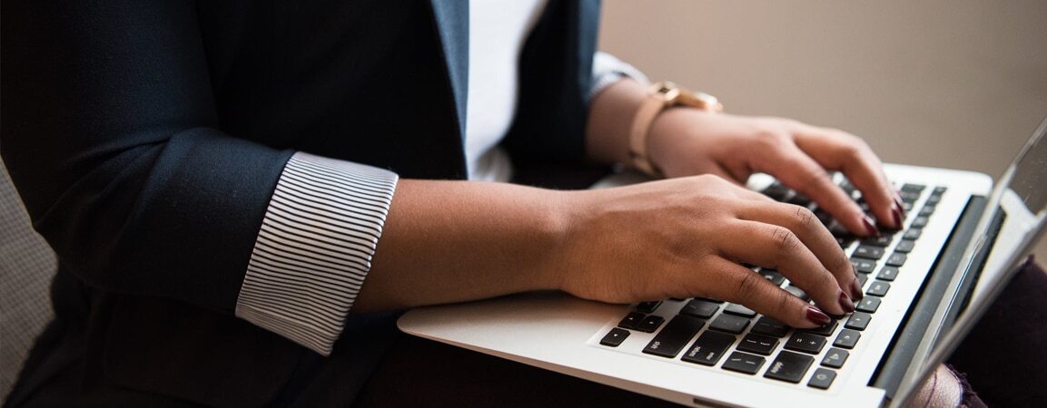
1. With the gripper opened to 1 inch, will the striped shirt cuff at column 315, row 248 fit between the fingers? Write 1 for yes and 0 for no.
0
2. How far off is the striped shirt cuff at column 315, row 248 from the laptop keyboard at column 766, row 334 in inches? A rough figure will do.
11 inches.
